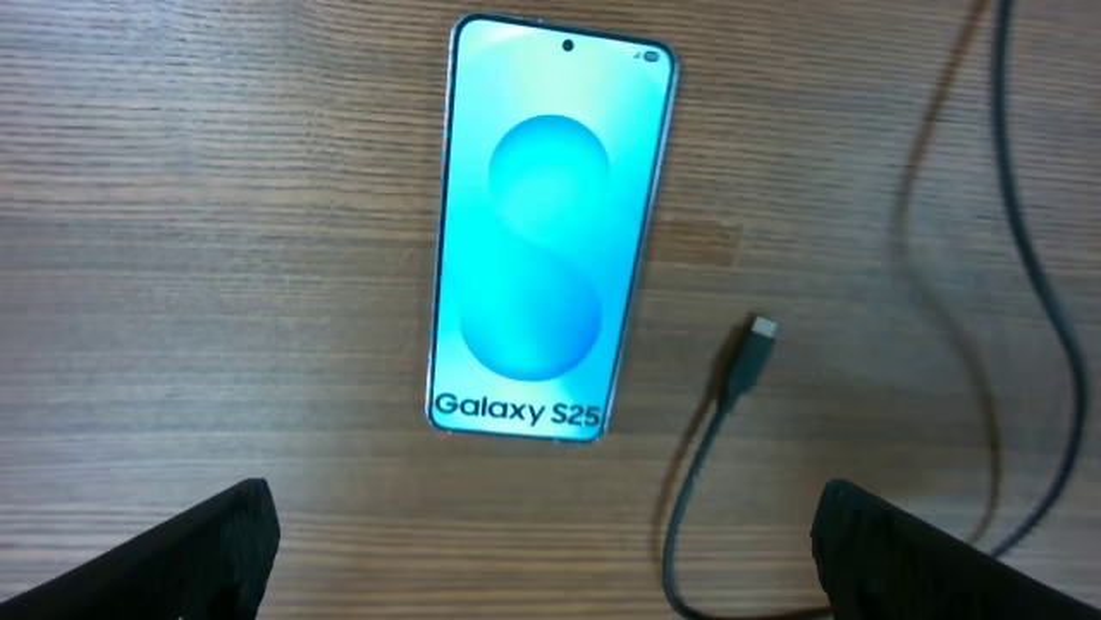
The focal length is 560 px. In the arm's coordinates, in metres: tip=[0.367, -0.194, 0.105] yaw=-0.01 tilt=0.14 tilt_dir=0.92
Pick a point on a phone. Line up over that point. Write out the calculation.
Phone: pixel (559, 92)
Spot straight below the gripper: (524, 301)
Gap right in the image ≈ 0.011 m
Gap up in the image ≈ 0.069 m
Image right, in the arm's axes = (cos(yaw), sin(yaw)) = (cos(-0.01), sin(-0.01)) = (1.000, -0.010)
Image up, in the arm's axes = (-sin(yaw), cos(yaw)) = (0.010, 1.000)
Move = gap right × image right + gap up × image up = 0.011 × (1.000, -0.010) + 0.069 × (0.010, 1.000) = (0.012, 0.069) m
Target = tip + move = (0.367, -0.194) + (0.012, 0.069) = (0.379, -0.125) m
Length of the move = √(0.012² + 0.069²) = 0.070 m
Lined up before the move (within 0.02 m)? 0.070 ≥ 0.02, so no
